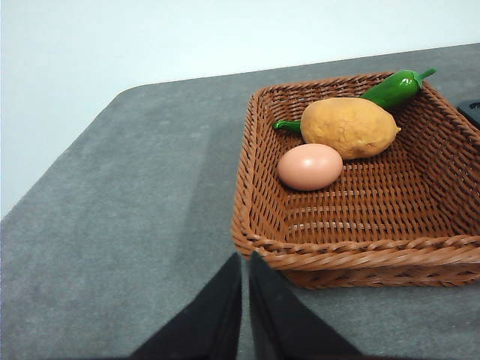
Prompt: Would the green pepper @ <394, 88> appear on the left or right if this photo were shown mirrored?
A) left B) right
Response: A

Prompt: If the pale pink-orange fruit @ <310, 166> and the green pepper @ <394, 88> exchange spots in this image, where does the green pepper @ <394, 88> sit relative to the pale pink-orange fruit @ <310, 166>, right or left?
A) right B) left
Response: B

